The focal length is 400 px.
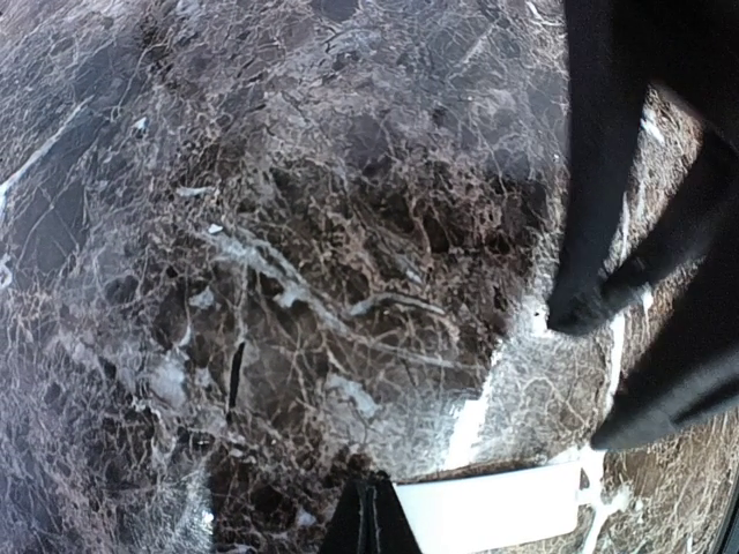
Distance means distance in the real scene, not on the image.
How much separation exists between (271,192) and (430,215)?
0.04 meters

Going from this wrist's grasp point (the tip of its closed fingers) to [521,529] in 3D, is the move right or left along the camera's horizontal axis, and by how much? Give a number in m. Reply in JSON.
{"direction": "right", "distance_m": 0.047}

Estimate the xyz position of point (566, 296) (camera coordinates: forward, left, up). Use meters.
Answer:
(0.081, -0.047, -0.004)

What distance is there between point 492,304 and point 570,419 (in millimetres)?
47

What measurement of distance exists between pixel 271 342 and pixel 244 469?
3.5 centimetres

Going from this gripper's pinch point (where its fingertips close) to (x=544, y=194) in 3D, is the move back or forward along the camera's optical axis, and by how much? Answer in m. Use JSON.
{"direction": "forward", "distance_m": 0.025}

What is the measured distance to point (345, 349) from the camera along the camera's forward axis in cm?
10.2

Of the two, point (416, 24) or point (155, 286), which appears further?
point (416, 24)

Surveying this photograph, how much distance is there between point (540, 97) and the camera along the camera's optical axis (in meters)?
0.12

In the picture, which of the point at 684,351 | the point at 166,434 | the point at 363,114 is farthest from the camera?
the point at 363,114

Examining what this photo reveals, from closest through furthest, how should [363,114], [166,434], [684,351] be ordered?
[684,351] < [166,434] < [363,114]

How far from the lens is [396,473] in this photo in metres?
0.10

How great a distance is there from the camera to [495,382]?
4.16 inches

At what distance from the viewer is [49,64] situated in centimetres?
10.3

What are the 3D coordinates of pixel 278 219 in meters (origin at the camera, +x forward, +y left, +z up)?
(0.105, 0.022, 0.016)

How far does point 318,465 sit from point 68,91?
0.15 meters

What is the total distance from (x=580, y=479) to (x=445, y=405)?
0.189 feet

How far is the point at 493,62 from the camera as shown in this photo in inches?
4.90

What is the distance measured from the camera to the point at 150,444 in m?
0.09

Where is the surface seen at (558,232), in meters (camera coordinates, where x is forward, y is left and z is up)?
(0.116, -0.064, 0.015)

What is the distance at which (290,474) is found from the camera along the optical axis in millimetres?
95

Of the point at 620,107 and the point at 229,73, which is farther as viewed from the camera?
the point at 229,73

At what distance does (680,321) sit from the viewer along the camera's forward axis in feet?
0.12

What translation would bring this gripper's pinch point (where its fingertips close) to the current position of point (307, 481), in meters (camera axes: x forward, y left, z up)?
(0.003, 0.016, 0.000)

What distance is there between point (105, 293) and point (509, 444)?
0.405 feet

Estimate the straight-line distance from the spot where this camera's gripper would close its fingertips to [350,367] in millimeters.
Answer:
33
